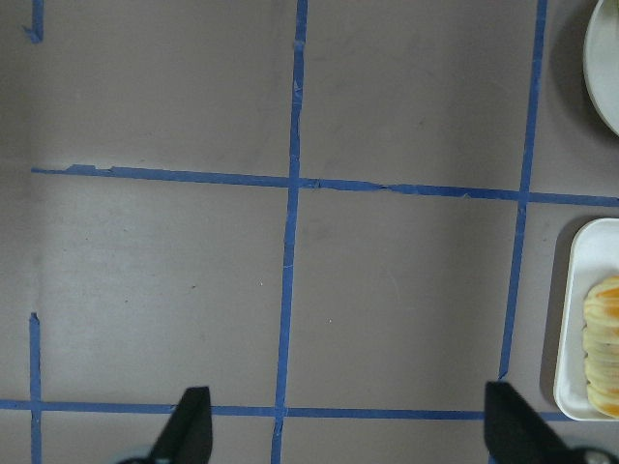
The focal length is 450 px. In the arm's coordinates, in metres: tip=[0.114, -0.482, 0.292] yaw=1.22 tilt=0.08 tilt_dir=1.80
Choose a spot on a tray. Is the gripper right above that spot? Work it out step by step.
Tray: at (577, 319)
Spot straight below the gripper: (306, 274)
Error right in the image: about 0.292 m
Error up in the image: about -0.056 m
Image right, in the arm's axes = (cos(yaw), sin(yaw)) = (cos(1.22), sin(1.22)) = (0.344, 0.939)
Image up, in the arm's axes = (-sin(yaw), cos(yaw)) = (-0.939, 0.344)
Move = error right * image right + error up * image up = 0.292 * (0.344, 0.939) + (-0.056) * (-0.939, 0.344) = (0.153, 0.255) m
Goal = tip + move = (0.114, -0.482) + (0.153, 0.255) = (0.267, -0.227) m
Distance to move = sqrt(0.153^2 + 0.255^2) = 0.297 m
Lined up (within 0.02 m)? 0.297 >= 0.02, so no
